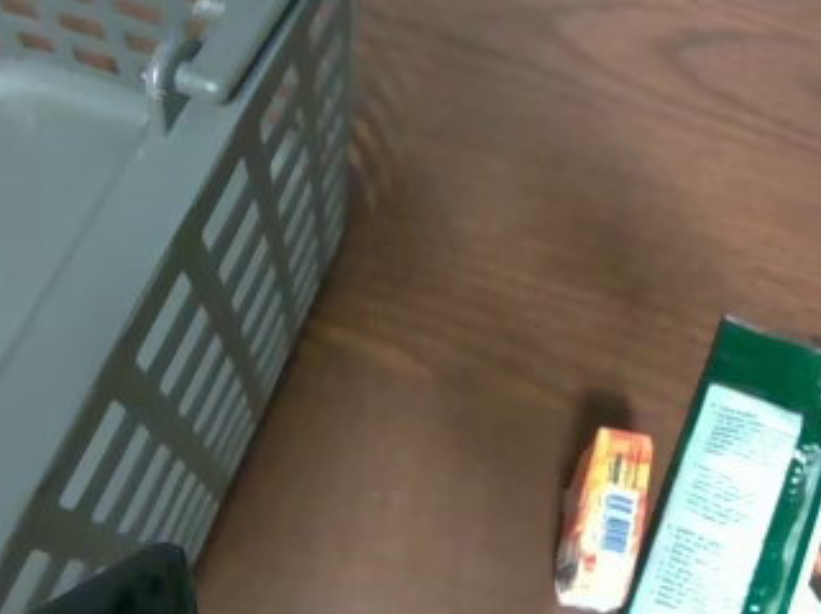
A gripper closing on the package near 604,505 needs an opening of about 3.4 centimetres.
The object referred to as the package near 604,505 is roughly 7.8 centimetres long.
